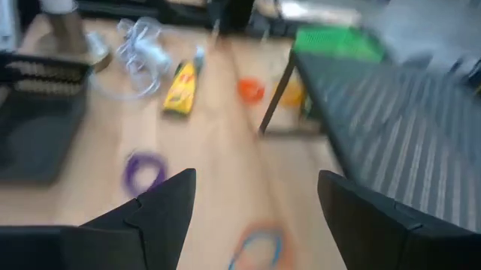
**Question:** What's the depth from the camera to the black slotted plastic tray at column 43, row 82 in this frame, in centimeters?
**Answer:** 30.6

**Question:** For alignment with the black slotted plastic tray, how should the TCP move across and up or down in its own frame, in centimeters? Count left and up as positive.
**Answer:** (25.9, 1.2)

